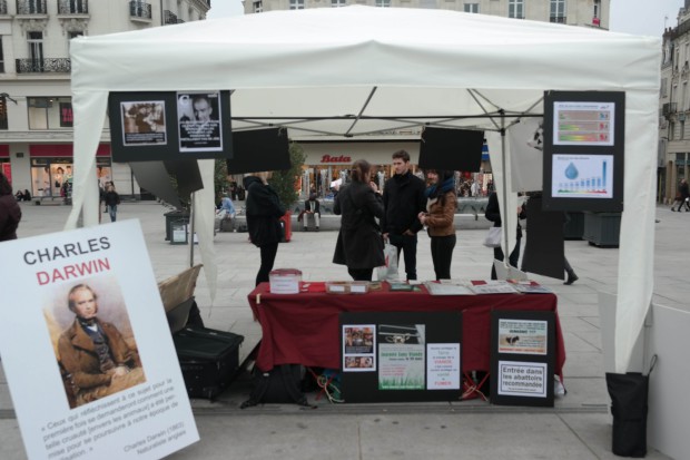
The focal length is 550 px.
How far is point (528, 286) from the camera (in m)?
4.566
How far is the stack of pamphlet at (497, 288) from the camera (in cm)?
456.2
